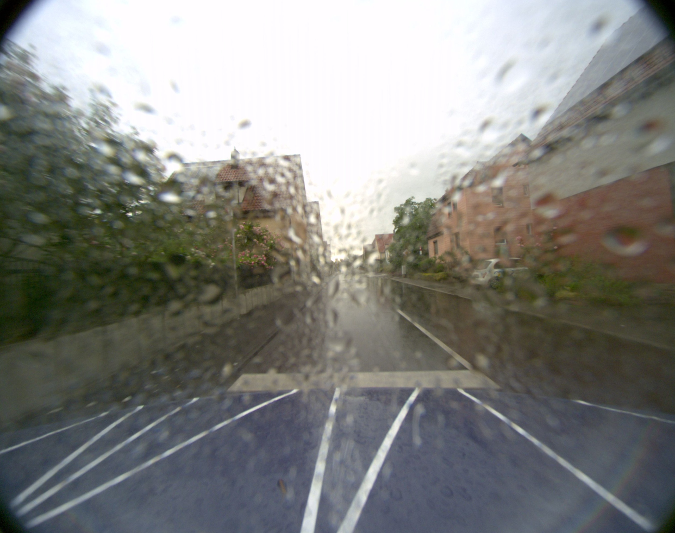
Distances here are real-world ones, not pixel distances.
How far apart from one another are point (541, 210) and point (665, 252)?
15.2 ft

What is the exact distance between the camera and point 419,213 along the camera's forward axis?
112ft

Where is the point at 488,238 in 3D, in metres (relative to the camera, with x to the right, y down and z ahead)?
(10.59, -2.17, 16.82)

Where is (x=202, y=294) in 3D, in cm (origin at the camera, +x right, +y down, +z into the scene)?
(-314, 59, 545)

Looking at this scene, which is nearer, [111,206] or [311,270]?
[111,206]

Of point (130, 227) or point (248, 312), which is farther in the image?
point (248, 312)

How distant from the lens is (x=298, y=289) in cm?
1606

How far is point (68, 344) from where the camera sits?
275 centimetres

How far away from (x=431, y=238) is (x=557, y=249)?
14597mm

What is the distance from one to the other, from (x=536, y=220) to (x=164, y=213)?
1390cm

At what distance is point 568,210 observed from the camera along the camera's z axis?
927cm

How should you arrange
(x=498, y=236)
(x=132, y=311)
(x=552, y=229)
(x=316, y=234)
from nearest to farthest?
(x=132, y=311) < (x=552, y=229) < (x=498, y=236) < (x=316, y=234)

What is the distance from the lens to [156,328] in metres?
4.01

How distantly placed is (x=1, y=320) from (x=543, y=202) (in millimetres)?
15078

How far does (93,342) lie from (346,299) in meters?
9.97

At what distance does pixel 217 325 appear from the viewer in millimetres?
5869

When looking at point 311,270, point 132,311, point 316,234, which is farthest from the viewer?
point 316,234

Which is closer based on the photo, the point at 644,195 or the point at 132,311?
the point at 132,311

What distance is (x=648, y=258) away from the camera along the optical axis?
690cm

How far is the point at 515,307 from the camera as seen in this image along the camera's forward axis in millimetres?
8318

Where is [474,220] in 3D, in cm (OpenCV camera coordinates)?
(962, -349, 1686)

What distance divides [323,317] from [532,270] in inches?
358

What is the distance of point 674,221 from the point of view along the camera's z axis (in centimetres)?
633
